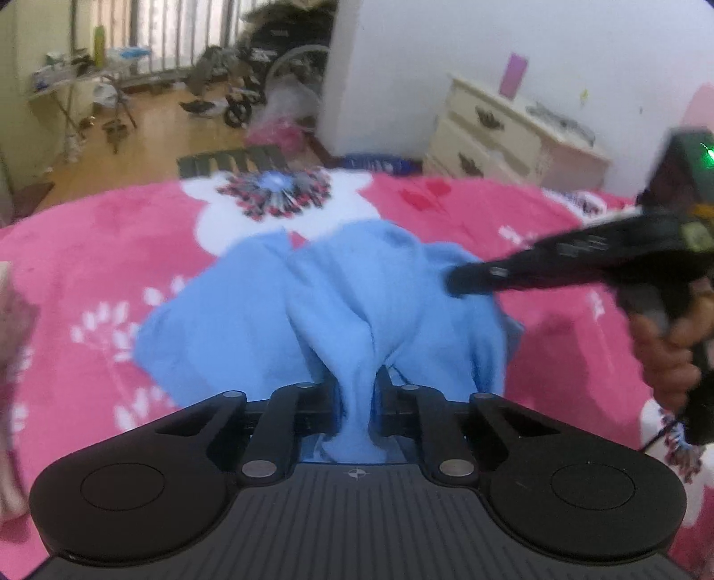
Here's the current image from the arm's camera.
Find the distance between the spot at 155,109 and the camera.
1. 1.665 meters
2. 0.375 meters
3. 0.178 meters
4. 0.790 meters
1.
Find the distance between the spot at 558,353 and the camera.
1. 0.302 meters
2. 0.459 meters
1.
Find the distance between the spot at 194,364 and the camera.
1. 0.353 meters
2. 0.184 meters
2.
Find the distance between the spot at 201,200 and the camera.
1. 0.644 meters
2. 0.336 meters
2.
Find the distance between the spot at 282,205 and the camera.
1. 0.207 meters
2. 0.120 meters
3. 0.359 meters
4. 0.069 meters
3.
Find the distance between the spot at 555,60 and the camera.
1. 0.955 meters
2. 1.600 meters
1.
